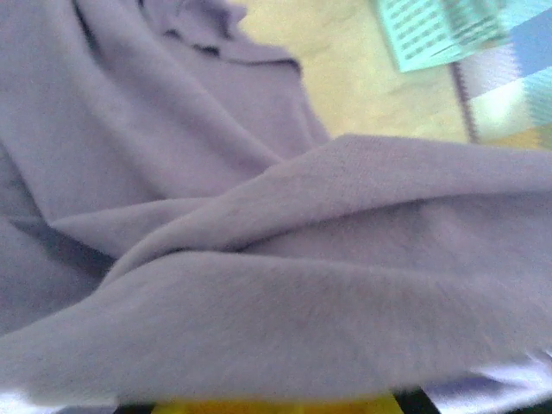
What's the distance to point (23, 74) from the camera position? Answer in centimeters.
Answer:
21.3 cm.
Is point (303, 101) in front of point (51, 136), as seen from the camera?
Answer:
No.
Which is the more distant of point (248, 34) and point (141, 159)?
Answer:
Point (248, 34).
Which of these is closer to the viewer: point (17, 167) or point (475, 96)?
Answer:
Point (17, 167).
